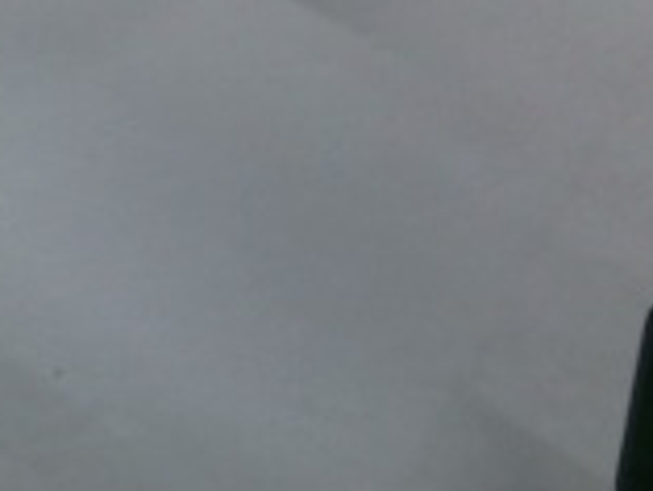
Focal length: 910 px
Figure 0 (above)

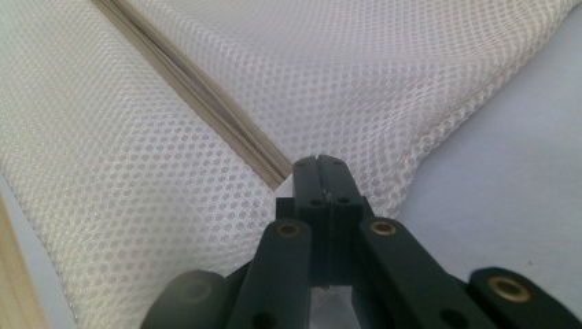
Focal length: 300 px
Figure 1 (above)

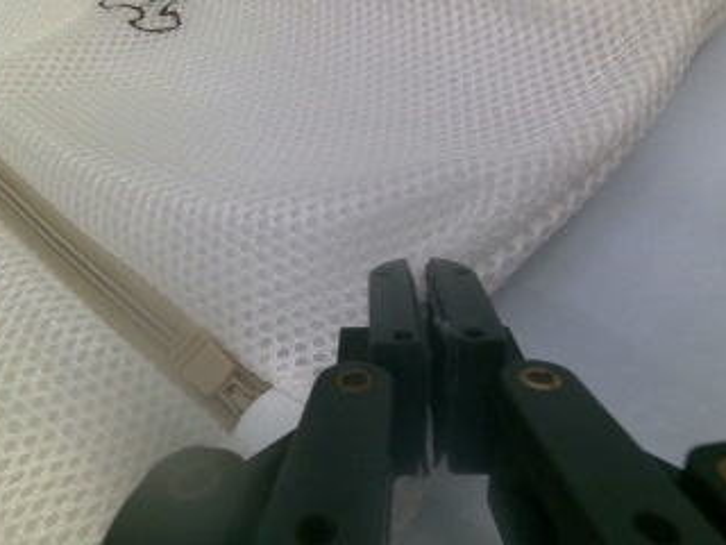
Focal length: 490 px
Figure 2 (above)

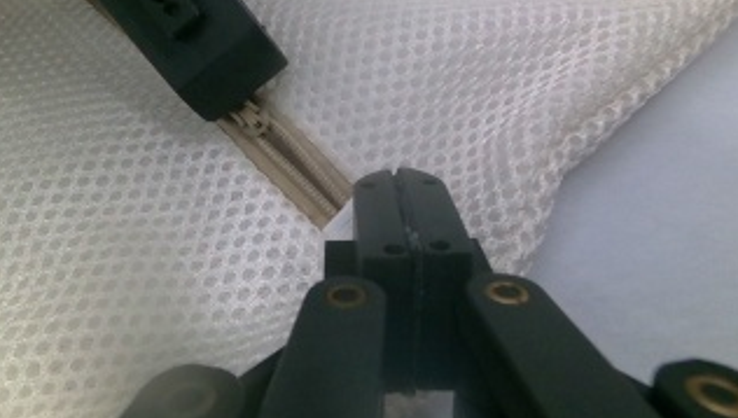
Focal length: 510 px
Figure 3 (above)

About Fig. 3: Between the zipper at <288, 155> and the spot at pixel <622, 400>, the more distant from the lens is the zipper at <288, 155>.
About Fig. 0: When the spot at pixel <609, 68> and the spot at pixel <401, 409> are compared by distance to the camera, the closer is the spot at pixel <401, 409>.
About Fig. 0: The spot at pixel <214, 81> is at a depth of 5.3 inches.
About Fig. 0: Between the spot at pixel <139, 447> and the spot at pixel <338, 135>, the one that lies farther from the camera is the spot at pixel <338, 135>.
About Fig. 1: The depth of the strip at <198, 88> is 5.1 inches.
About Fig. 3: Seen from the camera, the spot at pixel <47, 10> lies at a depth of 5.2 inches.
